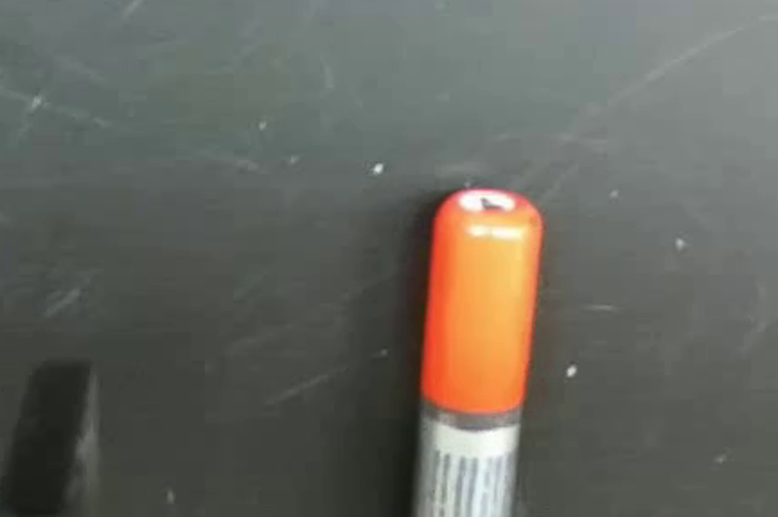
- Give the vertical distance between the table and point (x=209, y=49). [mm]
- It's 0 mm up.
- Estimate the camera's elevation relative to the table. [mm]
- It's 216 mm up.
